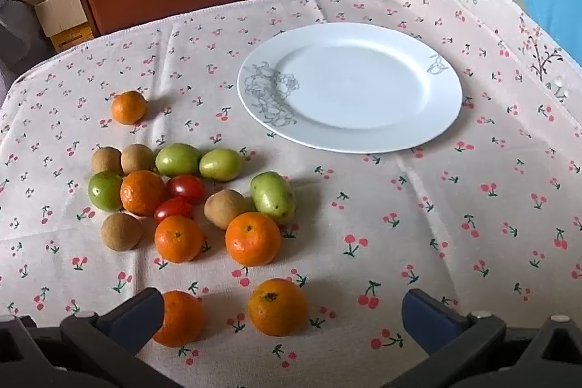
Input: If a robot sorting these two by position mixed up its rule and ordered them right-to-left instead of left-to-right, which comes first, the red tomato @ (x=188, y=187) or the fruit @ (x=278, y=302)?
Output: the fruit
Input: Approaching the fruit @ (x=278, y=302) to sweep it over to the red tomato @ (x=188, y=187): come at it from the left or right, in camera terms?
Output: right
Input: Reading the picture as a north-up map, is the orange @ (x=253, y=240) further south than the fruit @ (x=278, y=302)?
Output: no
